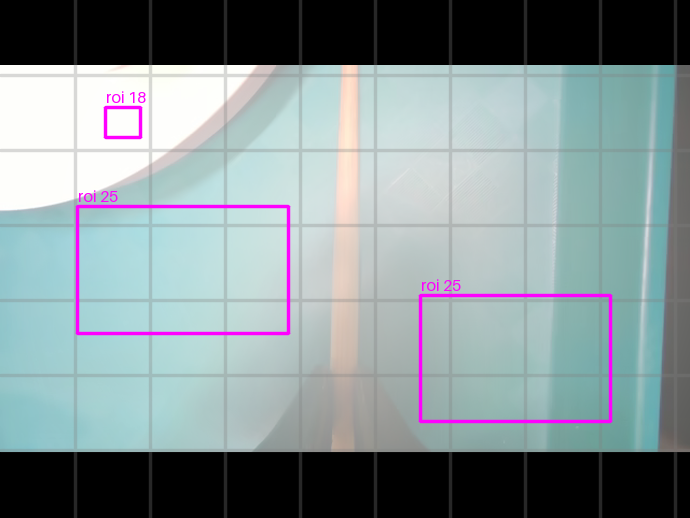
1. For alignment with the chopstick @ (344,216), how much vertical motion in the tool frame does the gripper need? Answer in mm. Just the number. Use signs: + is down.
-40
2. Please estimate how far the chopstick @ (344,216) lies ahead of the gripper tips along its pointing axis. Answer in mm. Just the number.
24
